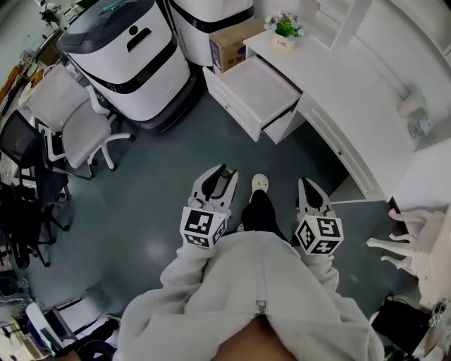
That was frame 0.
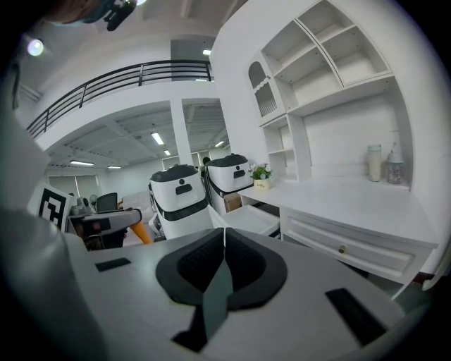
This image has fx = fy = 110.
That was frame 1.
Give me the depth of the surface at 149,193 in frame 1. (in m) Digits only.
1.23
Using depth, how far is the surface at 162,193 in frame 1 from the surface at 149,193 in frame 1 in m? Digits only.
0.51
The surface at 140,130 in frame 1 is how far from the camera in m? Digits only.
2.56
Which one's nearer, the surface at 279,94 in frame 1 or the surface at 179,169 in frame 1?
surface at 279,94 in frame 1
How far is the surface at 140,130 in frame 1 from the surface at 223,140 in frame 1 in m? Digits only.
3.44
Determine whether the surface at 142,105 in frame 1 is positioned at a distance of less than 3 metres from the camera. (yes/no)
Yes.
